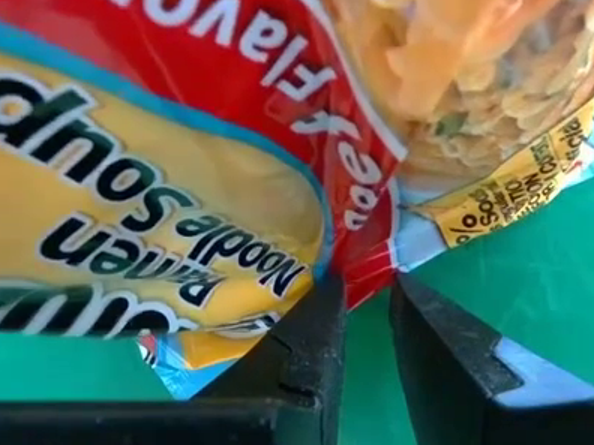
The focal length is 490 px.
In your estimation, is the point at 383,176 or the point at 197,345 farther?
the point at 197,345

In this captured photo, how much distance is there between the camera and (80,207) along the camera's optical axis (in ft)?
0.223

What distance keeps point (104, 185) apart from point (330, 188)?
0.122 feet

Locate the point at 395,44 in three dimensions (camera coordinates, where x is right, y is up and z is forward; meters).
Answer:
(0.014, 0.024, 0.066)

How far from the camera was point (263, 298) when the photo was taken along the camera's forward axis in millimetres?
102

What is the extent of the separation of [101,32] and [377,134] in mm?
42

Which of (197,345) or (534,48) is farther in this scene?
(197,345)

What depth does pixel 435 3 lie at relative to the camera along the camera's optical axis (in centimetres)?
6.2

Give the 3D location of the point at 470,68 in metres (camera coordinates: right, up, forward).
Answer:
(0.025, 0.022, 0.068)

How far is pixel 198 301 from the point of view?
9.4cm

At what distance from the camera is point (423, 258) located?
0.109 meters

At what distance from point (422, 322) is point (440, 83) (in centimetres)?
3.9

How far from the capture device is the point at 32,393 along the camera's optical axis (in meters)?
0.125

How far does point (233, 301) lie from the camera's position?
0.099 meters

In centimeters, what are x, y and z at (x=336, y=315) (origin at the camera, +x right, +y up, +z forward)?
(0.7, -1.6, 8.4)

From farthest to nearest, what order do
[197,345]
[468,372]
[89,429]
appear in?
[197,345] → [468,372] → [89,429]

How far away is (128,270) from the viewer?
80mm

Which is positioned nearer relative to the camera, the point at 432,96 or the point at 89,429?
the point at 89,429

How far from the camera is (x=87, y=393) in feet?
0.403

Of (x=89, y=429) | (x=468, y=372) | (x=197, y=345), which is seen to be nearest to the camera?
(x=89, y=429)

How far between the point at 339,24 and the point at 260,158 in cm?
2.3

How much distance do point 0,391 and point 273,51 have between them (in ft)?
0.378

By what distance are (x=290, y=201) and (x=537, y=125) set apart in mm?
46
